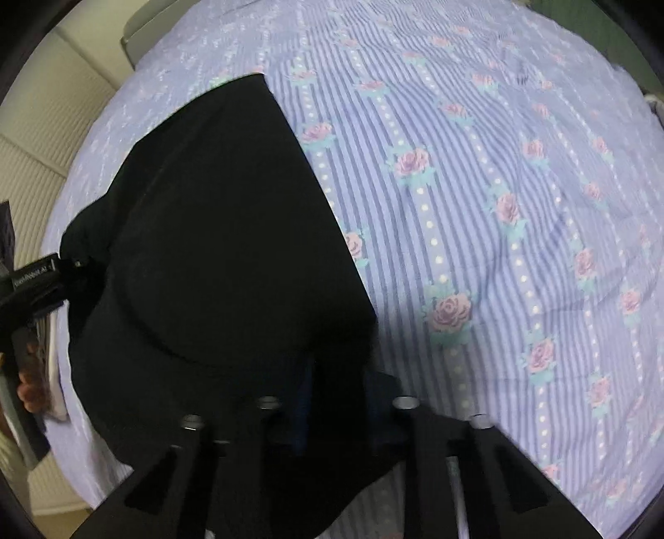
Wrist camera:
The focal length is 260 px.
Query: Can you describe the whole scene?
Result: A dark piece of cloth is spread over a lavender striped sheet patterned with pink roses and white dots. Black gripper jaws reach in at the bottom, and another black device is at the left edge with a person's fingers near it. A cream ribbed surface is visible on the left behind the sheet.
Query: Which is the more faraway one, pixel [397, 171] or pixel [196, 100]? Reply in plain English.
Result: Pixel [196, 100].
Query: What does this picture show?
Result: A piece of black fabric lies on a striped, floral bed cover, with dark gripper jaws reaching in from the bottom.
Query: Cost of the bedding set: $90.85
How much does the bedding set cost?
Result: The bedding set costs $90.85.
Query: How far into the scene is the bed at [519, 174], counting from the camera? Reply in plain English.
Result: 12.0 cm or so.
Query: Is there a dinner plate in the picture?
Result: No, there is no dinner plate in the picture.
